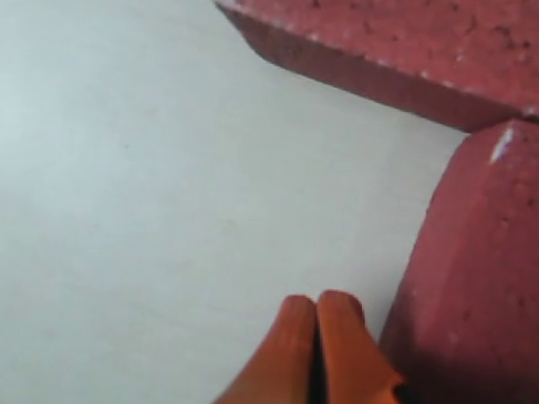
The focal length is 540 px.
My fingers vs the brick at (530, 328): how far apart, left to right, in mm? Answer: Roughly 39 millimeters to the right.
